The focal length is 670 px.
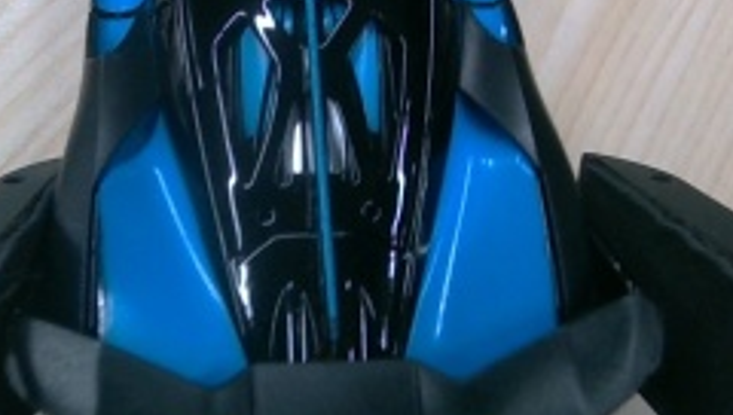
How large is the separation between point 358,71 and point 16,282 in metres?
0.045

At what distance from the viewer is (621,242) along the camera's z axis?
0.083m

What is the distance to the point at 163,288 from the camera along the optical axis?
7.0cm

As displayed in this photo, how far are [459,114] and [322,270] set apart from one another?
0.025 meters

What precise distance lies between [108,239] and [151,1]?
0.033m

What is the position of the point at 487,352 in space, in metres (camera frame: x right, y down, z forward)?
(0.012, 0.015, 0.072)

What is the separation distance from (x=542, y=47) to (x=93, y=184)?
8.8 cm

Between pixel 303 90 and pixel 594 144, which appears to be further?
pixel 594 144

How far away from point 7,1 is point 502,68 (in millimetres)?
94

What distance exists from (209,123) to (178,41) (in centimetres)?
1.2

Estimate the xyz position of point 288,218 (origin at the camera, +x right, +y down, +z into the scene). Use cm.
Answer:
(-0.9, 0.1, 7.2)

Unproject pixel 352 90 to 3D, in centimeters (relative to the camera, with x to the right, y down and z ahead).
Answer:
(-0.2, -1.4, 7.7)

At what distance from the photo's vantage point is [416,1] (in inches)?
3.23

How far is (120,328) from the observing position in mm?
69

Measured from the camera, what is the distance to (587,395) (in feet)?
0.217

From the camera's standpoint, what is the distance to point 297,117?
7.4 cm

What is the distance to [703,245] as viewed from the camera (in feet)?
0.238

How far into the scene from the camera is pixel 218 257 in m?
0.071

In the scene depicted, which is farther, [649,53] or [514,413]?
[649,53]

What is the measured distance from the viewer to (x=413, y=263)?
7.3cm

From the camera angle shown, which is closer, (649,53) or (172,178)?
(172,178)
